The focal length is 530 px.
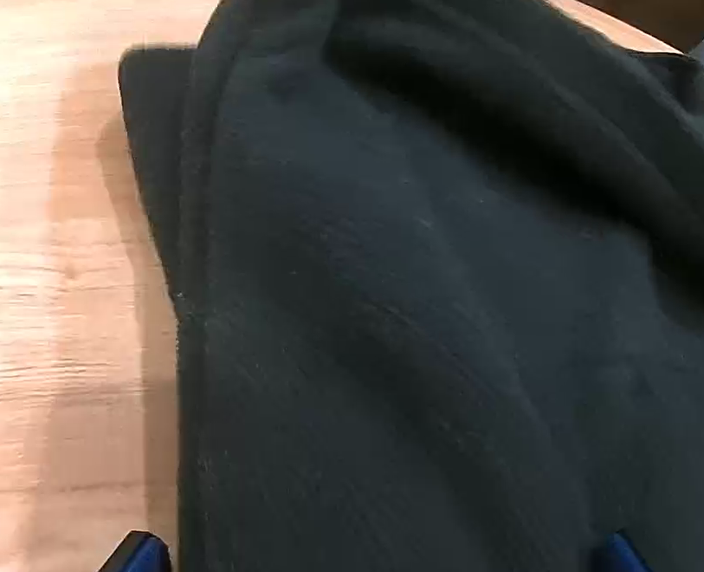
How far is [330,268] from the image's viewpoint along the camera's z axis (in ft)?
0.379

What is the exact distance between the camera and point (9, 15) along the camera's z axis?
0.181m

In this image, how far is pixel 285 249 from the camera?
0.384 feet

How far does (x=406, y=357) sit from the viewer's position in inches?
4.35

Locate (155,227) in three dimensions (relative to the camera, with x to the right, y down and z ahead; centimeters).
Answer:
(-5.6, -1.8, 14.6)

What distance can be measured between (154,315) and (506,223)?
0.349 ft

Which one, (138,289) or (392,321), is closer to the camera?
(392,321)

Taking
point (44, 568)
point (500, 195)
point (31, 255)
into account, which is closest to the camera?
point (44, 568)

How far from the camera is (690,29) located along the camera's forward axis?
134.0cm

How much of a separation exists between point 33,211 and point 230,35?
79mm

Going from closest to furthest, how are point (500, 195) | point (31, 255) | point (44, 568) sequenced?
point (44, 568) < point (31, 255) < point (500, 195)

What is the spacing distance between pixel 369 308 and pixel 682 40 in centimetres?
186.2

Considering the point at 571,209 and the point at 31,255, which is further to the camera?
the point at 571,209

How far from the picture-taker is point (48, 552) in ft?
0.335

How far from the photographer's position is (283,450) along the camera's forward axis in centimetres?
10.1

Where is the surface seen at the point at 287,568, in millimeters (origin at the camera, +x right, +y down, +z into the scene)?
(-13, 54, 92)

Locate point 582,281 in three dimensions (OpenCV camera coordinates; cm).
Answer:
(7.3, -0.3, 16.1)

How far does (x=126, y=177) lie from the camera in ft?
0.523

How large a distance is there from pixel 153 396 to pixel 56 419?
1.07 inches

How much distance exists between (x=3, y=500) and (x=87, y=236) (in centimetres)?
7.8

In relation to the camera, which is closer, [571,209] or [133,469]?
[133,469]

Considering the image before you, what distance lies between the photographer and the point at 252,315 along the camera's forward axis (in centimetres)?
11.4
